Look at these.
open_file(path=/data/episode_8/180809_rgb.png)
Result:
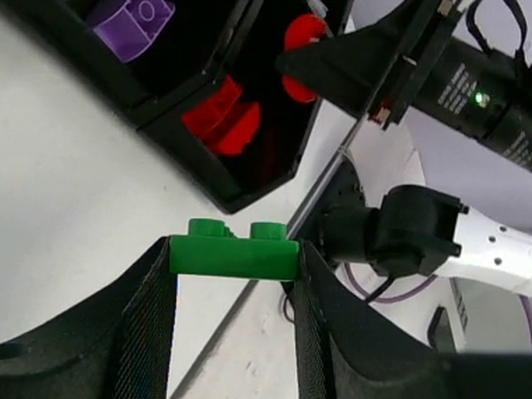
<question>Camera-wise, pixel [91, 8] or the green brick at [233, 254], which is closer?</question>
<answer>The green brick at [233, 254]</answer>
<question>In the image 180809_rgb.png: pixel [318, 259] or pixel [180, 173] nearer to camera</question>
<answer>Pixel [318, 259]</answer>
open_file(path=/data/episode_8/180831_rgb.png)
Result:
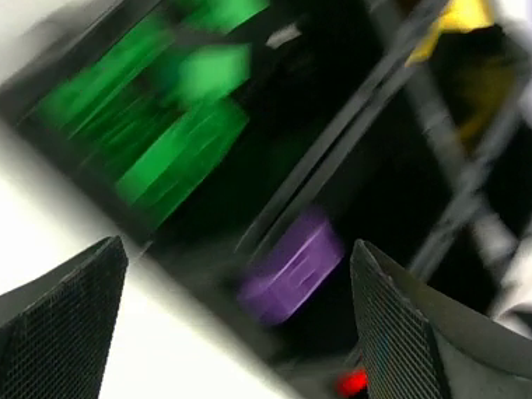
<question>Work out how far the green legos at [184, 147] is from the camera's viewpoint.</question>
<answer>~27 centimetres</answer>
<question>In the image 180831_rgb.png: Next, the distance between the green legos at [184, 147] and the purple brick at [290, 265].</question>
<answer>~10 centimetres</answer>
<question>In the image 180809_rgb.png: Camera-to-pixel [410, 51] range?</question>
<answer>~35 centimetres</answer>
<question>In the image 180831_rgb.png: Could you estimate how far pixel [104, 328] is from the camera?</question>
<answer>~13 centimetres</answer>
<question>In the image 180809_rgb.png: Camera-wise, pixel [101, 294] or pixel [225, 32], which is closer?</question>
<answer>Pixel [101, 294]</answer>
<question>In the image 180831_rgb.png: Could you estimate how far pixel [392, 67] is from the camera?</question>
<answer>~29 centimetres</answer>
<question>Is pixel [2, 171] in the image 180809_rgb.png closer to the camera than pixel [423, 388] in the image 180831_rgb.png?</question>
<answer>No</answer>
